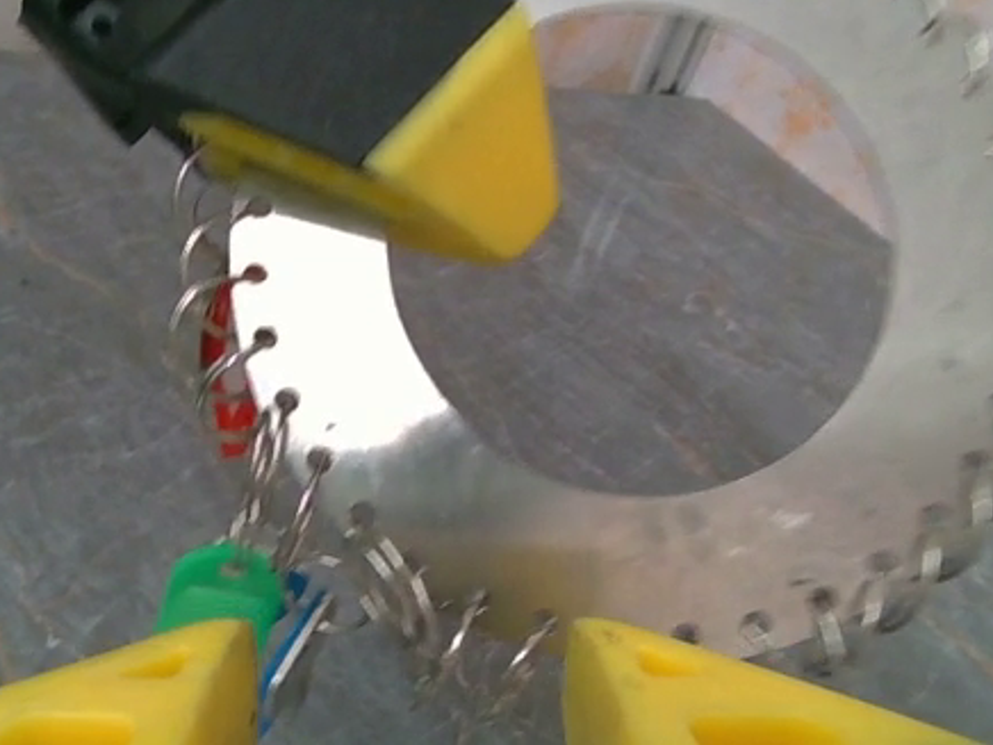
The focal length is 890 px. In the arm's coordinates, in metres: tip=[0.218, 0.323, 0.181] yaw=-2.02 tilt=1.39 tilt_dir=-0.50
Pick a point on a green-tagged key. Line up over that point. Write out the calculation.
Green-tagged key: at (222, 591)
Where the gripper would land: below the image
Gap right in the image ≈ -0.021 m
Gap up in the image ≈ 0.037 m
Image right, in the arm's axes = (cos(yaw), sin(yaw)) = (cos(-2.02), sin(-2.02)) = (-0.434, -0.901)
Image up, in the arm's axes = (-sin(yaw), cos(yaw)) = (0.901, -0.434)
Move = gap right × image right + gap up × image up = -0.021 × (-0.434, -0.901) + 0.037 × (0.901, -0.434) = (0.042, 0.003) m
Target = tip + move = (0.218, 0.323) + (0.042, 0.003) = (0.260, 0.326) m
Distance to move = √(0.042² + 0.003²) = 0.042 m
Lined up before the move (within 0.02 m)? 0.042 ≥ 0.02, so no
